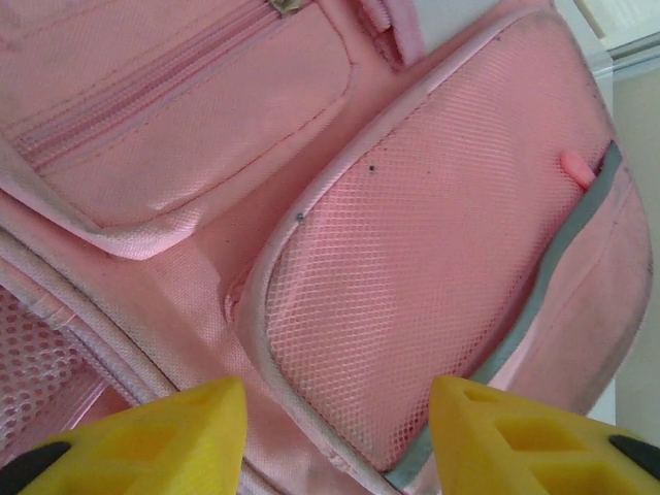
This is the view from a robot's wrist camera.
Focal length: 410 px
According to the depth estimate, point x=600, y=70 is 59.5 cm from the camera.
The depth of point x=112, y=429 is 6.8 cm.
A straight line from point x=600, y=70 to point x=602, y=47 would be 3.9 cm long.
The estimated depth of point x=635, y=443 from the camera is 6.2 cm.
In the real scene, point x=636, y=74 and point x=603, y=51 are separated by 8.7 cm, point to point.
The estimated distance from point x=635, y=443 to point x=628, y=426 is 68.4 cm.
